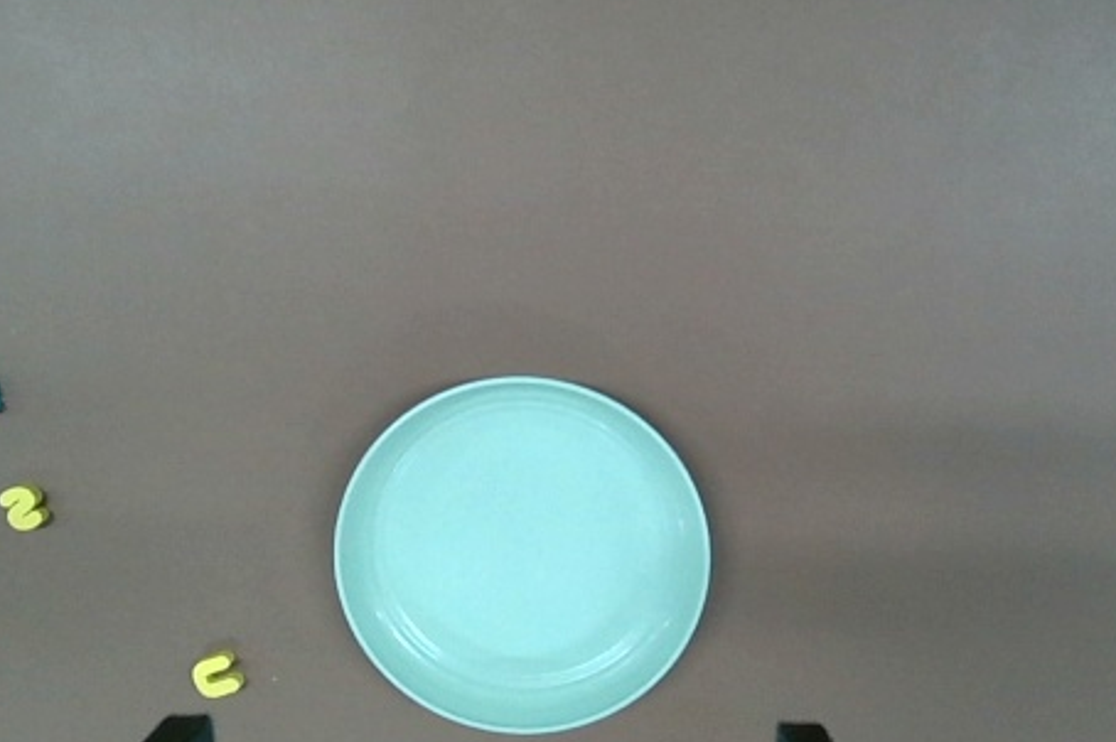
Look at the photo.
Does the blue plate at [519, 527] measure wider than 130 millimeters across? Yep.
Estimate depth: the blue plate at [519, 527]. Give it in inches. 20.4 inches.
